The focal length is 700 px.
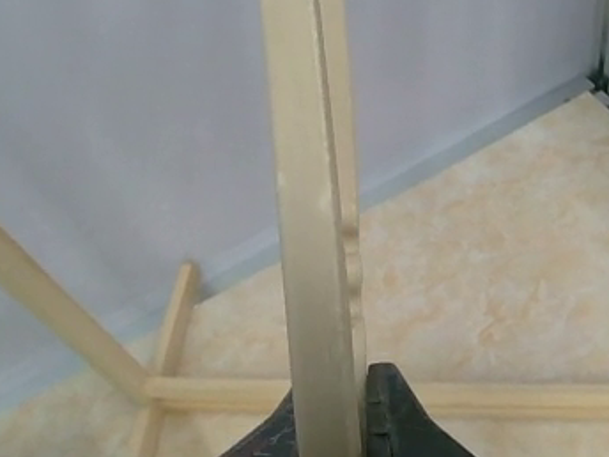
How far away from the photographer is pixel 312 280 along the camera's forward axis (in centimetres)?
8.5

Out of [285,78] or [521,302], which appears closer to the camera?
[285,78]

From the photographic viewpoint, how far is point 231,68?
561 millimetres

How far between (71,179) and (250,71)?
165 mm

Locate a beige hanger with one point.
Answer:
(312, 213)

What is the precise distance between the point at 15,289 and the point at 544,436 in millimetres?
384

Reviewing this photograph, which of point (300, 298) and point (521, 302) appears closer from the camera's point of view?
point (300, 298)

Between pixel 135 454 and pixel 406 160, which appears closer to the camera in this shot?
pixel 135 454

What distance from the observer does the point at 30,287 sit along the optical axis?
0.453 m

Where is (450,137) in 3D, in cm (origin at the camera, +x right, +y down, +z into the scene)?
(14.9, -9.2, 70.5)

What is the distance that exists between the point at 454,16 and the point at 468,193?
0.161m

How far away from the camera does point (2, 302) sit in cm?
61.7

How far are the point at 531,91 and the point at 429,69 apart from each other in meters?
0.142

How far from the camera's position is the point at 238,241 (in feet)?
2.251

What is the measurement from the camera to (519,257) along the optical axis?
0.603 m

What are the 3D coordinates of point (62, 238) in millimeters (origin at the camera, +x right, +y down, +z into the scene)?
(-201, 9, 603)

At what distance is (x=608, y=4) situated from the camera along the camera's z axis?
0.662m

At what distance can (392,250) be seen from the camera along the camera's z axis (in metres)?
0.644
